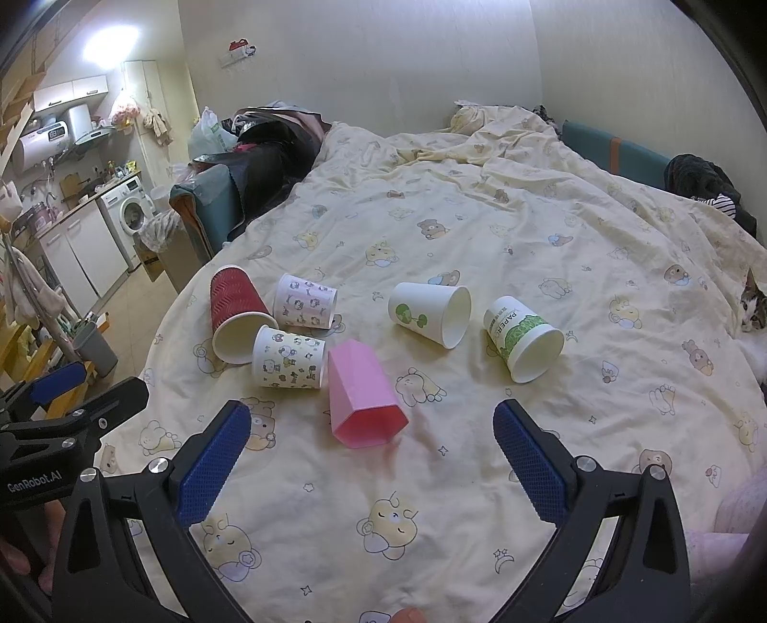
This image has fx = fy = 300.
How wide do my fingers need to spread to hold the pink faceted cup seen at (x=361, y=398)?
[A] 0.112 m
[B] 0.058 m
B
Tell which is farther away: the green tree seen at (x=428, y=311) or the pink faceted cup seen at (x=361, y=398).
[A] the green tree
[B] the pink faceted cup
A
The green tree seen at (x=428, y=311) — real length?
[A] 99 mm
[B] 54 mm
A
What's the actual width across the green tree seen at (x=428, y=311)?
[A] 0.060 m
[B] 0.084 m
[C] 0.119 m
A
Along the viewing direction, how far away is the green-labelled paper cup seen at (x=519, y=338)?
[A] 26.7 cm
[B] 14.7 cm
A
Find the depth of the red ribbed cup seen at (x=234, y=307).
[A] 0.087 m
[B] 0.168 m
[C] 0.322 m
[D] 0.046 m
C
